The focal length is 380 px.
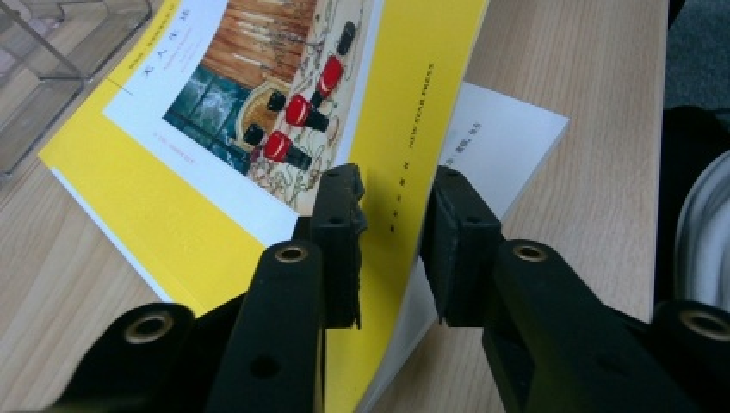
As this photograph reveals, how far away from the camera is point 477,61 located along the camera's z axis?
0.177 m

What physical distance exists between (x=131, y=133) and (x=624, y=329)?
0.774 feet

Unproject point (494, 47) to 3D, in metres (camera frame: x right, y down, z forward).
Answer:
(0.062, -0.077, 0.179)

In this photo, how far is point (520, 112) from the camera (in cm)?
15.7

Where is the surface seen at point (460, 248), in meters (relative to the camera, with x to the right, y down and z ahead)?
(0.019, 0.009, 0.077)

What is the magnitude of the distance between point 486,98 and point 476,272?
10.9 cm

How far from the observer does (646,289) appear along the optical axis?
115 millimetres

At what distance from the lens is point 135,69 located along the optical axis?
228mm

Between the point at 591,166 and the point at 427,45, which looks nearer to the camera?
the point at 427,45

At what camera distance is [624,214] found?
127mm

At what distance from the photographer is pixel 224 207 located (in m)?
0.164

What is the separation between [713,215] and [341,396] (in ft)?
0.534

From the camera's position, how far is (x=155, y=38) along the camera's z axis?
0.748 feet

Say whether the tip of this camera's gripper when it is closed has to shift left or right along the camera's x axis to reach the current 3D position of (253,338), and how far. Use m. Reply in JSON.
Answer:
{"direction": "left", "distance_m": 0.026}

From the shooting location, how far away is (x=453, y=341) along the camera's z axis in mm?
121

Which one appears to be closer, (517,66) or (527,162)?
(527,162)

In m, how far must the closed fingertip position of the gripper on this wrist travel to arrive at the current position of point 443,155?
0.055

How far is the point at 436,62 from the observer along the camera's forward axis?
0.089m

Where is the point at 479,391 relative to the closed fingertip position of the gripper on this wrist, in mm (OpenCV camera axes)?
(25, 54, 1)

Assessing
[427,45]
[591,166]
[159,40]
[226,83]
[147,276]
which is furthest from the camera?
[159,40]

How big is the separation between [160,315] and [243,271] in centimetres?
8.4

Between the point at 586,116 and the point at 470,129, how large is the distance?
4.5cm

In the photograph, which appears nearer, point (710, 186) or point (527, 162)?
point (527, 162)

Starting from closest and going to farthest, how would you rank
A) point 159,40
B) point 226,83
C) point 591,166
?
point 591,166 → point 226,83 → point 159,40

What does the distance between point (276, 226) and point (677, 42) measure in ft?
3.495

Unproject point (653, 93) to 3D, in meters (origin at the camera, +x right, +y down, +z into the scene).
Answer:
(0.114, -0.045, 0.146)

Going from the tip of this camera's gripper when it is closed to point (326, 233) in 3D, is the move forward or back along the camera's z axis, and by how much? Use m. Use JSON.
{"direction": "back", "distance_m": 0.034}
